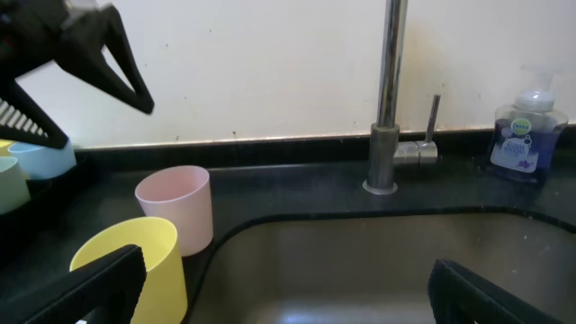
Q1. If you stood facing the lens, would the soap bottle located at (527, 135) be on your right compared to the faucet located at (391, 90)?
A. no
B. yes
A1. A

Q2. Which side of the soap bottle located at (527, 135) do I nudge, right or left, so it ends up farther from the middle of the image?
A. left
B. right
A2. A

